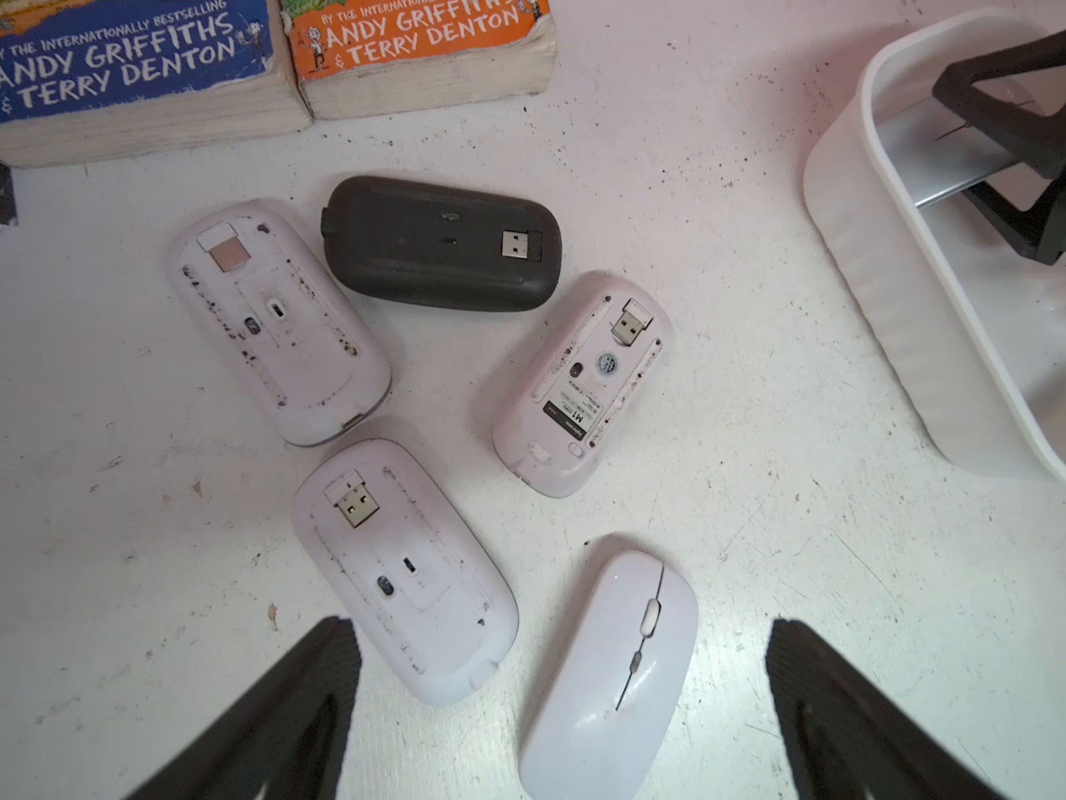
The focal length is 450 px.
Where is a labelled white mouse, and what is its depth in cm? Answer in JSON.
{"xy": [595, 737], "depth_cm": 19.5}
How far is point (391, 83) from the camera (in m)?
0.227
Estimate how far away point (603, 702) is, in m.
0.196
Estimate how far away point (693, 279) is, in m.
0.265
